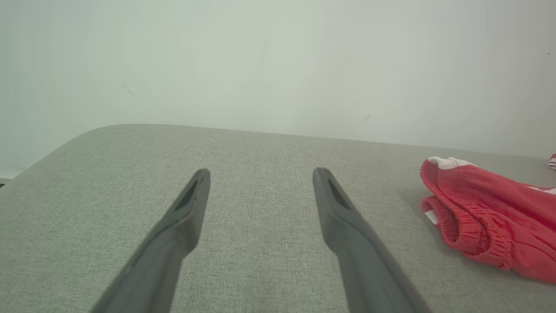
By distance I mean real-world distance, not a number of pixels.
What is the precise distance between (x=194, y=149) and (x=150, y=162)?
0.065 metres

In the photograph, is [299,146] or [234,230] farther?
[299,146]

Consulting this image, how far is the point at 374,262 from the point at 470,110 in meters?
0.737

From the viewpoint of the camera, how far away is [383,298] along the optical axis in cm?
6.2

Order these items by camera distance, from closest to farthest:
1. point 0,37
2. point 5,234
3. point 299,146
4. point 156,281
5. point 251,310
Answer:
1. point 156,281
2. point 251,310
3. point 5,234
4. point 299,146
5. point 0,37

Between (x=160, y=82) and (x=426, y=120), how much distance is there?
25.42 inches

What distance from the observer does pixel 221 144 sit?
39.4cm

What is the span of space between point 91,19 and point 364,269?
2.241ft

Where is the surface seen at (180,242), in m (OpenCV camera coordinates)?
(-0.030, 0.027, 0.075)

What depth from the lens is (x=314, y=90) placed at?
599mm

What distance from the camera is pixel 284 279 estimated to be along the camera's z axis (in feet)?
0.668

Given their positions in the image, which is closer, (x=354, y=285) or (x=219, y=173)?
(x=354, y=285)

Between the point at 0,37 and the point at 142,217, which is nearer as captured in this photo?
the point at 142,217

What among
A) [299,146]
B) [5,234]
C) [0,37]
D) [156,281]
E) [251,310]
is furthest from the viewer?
[0,37]

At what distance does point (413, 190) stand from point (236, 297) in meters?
0.260

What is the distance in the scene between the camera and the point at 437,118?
2.122 ft

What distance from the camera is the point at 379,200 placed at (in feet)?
0.997

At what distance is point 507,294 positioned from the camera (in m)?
0.217

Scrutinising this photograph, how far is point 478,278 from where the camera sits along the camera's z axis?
0.227 meters

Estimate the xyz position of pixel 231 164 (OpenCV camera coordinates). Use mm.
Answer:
(-63, 11, 337)

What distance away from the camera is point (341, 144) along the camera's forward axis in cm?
44.7

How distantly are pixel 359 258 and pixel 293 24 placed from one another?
0.554 meters

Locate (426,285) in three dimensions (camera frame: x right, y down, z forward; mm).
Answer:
(127, 110, 216)
